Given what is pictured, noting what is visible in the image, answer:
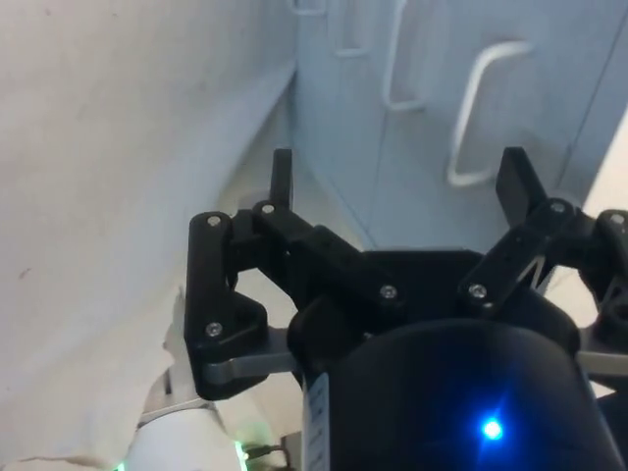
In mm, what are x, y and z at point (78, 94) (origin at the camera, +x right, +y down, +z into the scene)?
(-192, -123, 488)

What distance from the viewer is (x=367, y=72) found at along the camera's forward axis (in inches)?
15.74

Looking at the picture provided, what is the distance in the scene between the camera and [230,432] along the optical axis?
780 mm

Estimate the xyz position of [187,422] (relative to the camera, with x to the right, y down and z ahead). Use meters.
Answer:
(-0.163, 0.225, 0.766)

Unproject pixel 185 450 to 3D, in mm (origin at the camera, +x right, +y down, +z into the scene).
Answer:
(-160, 252, 740)

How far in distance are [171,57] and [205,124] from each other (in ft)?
0.216

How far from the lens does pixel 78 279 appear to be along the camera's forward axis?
59.8 centimetres

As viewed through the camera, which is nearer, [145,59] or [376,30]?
[376,30]

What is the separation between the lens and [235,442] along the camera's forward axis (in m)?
0.790

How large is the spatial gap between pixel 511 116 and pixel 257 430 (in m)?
0.653

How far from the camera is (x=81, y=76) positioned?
0.479m

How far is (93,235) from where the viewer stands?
1.881 feet

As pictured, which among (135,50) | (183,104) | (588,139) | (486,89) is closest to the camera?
(588,139)

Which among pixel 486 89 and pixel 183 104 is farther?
pixel 183 104

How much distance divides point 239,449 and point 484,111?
2.084ft

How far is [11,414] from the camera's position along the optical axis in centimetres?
68.0

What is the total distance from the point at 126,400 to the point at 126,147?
1.114ft

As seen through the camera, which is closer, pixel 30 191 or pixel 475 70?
pixel 475 70

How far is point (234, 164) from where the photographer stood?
0.555 meters

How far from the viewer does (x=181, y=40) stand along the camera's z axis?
49.0 cm

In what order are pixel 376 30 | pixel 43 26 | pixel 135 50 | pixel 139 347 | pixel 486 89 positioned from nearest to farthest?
pixel 486 89 → pixel 376 30 → pixel 43 26 → pixel 135 50 → pixel 139 347

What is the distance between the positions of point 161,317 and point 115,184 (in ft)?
0.578

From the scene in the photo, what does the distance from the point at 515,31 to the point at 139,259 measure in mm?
450
